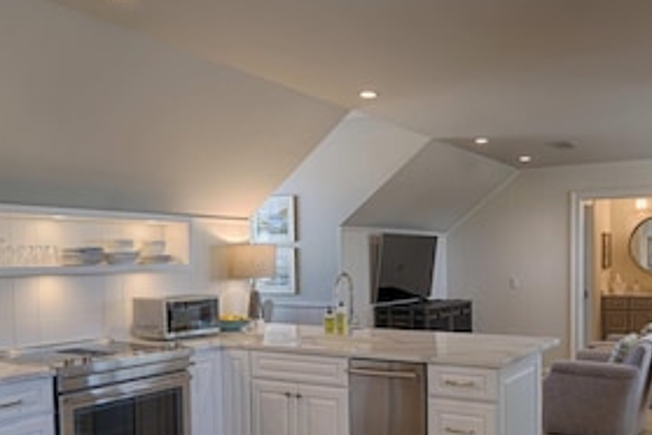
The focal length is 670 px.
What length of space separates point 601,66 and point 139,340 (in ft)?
10.8

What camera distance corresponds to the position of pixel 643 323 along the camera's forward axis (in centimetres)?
806

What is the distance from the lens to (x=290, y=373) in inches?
155

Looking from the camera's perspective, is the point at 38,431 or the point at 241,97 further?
the point at 241,97

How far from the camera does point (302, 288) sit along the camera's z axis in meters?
7.07

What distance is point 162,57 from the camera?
3711 mm

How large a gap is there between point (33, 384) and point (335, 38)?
222 cm

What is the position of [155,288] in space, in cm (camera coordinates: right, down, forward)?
(-115, 52, 478)

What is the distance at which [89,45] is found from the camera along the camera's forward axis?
345cm

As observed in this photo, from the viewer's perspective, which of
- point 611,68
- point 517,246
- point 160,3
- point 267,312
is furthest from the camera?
point 517,246

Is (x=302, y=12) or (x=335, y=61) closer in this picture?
(x=302, y=12)

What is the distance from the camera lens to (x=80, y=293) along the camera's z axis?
14.1ft

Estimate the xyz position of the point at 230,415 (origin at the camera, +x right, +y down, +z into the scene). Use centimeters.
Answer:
(-59, 126, 419)

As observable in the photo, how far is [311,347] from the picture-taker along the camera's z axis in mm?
3852

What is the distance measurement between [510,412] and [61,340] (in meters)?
2.70

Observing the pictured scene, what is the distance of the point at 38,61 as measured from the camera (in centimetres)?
341

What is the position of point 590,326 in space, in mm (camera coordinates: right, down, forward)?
(3250, 1334, 7726)

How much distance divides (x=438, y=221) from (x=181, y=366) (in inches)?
186

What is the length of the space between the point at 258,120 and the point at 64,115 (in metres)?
1.25

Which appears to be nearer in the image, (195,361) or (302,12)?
(302,12)

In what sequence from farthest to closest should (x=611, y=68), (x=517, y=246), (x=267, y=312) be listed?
1. (x=517, y=246)
2. (x=267, y=312)
3. (x=611, y=68)

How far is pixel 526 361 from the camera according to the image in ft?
11.5

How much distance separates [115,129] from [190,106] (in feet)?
1.45
